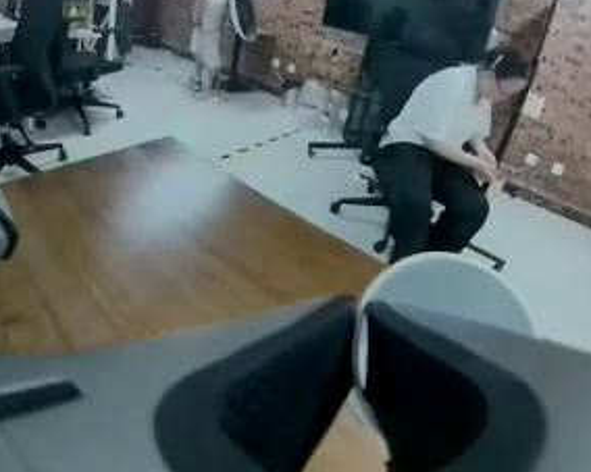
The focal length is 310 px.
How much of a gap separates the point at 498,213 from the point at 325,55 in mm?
2027

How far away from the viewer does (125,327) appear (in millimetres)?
355

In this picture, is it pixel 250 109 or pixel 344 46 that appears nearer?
pixel 344 46

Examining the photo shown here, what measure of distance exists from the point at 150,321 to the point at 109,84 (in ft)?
11.466

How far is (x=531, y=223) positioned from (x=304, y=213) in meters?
1.777

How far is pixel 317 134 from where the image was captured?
278.3 cm

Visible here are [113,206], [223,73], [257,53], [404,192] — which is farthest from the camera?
[223,73]

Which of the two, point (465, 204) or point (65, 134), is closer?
point (465, 204)

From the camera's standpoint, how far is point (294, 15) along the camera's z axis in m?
2.887

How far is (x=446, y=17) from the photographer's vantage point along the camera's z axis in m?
1.455

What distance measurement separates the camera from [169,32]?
428.1 cm

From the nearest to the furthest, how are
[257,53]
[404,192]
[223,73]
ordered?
[404,192]
[257,53]
[223,73]

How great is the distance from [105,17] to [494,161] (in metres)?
3.432

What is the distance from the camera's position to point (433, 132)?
4.054 feet

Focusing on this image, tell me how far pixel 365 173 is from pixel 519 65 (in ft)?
4.720

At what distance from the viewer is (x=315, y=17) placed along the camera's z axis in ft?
9.051

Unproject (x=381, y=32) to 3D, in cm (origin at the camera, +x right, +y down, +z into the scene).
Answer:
(55.1, -134.5, 173.8)

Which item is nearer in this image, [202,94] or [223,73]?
[202,94]

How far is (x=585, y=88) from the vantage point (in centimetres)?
161.8

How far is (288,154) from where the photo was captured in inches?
93.44

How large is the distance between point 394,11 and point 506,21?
1.093m

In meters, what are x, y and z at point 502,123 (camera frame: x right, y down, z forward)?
(1.719, -0.856, 2.134)

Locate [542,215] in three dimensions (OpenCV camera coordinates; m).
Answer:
(2.029, -0.051, 2.169)
